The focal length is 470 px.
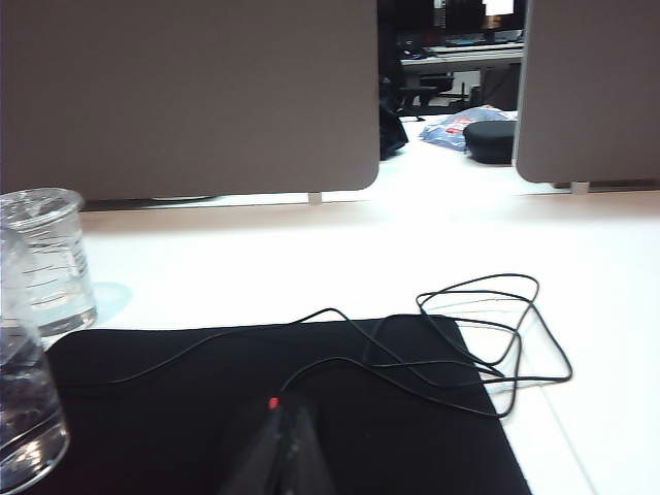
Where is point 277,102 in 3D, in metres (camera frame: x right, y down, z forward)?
(-0.083, -0.205, 0.671)

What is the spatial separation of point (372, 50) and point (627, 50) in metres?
0.338

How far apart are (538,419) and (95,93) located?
683 mm

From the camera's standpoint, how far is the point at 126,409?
0.341 metres

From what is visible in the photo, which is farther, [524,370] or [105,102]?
[105,102]

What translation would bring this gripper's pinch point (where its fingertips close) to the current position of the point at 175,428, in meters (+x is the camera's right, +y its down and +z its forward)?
(-0.101, 0.088, 0.227)

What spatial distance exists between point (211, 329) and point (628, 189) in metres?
0.659

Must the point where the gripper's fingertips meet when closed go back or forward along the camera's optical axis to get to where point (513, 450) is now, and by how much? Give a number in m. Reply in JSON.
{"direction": "forward", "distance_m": 0.200}

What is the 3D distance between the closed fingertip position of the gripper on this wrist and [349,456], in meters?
0.218

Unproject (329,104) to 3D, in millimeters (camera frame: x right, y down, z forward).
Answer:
(-9, -202, 670)

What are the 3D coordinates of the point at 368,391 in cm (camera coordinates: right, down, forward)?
(2.4, 10.6, 34.4)

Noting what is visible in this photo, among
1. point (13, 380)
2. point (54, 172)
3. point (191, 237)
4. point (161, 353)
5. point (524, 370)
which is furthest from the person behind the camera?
point (54, 172)

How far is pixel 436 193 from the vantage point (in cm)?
76.4

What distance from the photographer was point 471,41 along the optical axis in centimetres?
400.2

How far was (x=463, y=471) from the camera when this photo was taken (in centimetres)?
28.0

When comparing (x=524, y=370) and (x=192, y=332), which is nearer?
(x=524, y=370)

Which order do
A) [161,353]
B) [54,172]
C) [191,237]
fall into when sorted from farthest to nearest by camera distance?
[54,172]
[191,237]
[161,353]

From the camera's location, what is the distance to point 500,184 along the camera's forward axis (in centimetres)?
78.6

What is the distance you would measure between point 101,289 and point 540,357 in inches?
17.66

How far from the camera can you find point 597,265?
511mm

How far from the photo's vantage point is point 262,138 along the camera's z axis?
0.696m

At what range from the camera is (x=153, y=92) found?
66.8 centimetres

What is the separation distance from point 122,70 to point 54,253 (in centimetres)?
35.4

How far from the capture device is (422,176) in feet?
2.780

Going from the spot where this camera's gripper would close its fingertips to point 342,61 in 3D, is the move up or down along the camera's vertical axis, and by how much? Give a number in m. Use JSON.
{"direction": "up", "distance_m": 0.289}

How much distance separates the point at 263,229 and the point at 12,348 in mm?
403
